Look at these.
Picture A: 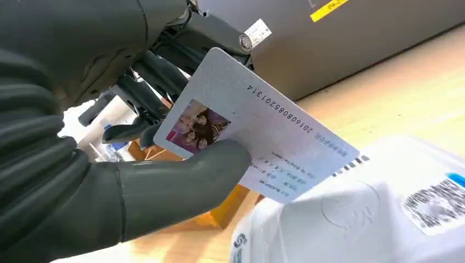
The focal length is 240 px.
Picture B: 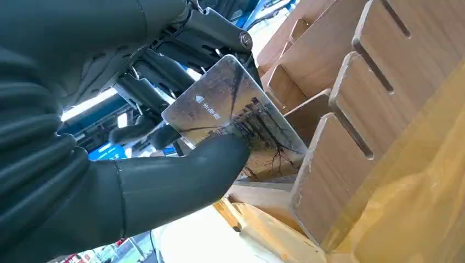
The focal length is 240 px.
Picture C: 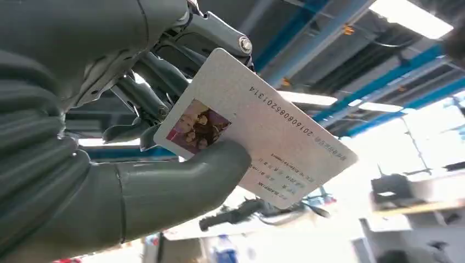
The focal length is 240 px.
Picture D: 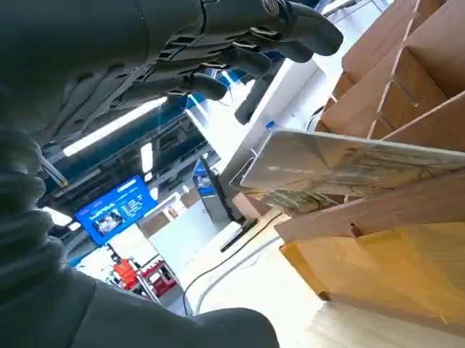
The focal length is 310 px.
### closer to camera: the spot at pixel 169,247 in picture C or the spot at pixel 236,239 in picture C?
spot at pixel 236,239 in picture C

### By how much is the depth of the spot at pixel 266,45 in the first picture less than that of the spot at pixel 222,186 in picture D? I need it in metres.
0.947

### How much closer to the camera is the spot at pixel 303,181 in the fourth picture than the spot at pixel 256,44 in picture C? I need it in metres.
2.505

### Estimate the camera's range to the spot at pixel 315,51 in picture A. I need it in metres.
0.369

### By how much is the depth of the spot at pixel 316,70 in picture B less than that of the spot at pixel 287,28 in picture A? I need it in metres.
0.168

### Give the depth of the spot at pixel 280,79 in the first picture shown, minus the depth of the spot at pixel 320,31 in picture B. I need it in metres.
0.245

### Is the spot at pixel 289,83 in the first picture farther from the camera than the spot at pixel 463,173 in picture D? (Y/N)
Y

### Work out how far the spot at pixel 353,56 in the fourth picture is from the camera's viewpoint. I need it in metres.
0.253

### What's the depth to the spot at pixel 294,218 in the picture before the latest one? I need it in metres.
0.486

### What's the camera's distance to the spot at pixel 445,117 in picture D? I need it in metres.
0.097

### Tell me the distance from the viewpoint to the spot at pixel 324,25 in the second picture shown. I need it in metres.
0.167

